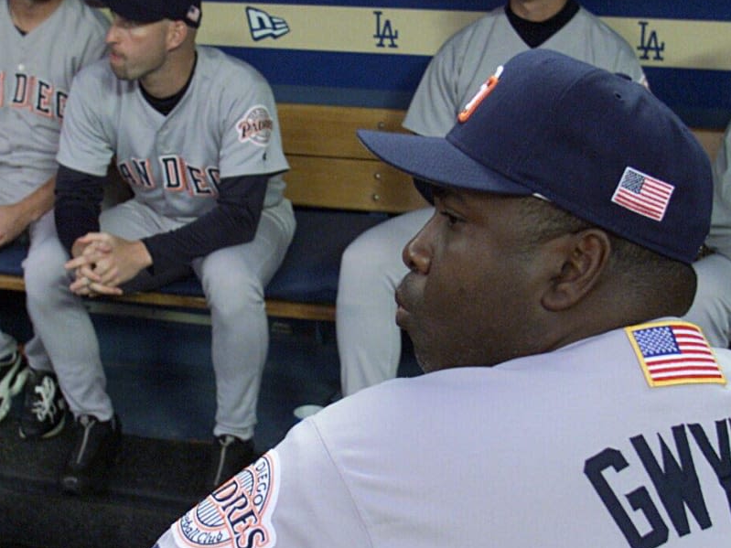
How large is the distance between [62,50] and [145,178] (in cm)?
51

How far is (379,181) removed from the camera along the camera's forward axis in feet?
11.1

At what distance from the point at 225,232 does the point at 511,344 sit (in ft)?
6.22

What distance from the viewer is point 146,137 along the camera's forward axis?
3.07 metres

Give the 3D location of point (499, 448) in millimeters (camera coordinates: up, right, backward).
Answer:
(-124, 95, -895)

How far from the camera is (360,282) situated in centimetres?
280

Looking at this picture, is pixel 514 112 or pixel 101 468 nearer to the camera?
pixel 514 112

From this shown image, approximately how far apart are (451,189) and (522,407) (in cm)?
23

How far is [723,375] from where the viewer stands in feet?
3.30

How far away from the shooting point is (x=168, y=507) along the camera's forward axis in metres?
2.86

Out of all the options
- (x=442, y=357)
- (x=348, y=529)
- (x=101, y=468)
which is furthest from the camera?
(x=101, y=468)

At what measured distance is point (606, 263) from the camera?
1038 mm

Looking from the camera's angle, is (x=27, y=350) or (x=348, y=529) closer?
(x=348, y=529)

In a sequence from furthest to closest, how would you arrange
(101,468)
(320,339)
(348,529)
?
(320,339)
(101,468)
(348,529)

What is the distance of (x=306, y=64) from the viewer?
348 centimetres

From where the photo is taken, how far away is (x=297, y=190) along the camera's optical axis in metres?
3.47

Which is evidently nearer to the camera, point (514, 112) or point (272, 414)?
point (514, 112)

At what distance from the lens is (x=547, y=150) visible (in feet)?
3.29

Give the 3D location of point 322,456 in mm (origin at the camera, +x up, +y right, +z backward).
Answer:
(-134, -32, -919)

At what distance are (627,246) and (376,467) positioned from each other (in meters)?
0.30

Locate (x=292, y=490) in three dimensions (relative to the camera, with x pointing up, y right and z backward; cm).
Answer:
(-16, -5, -92)

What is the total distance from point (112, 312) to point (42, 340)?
23.5 inches

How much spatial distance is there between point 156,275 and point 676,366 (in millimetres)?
2087
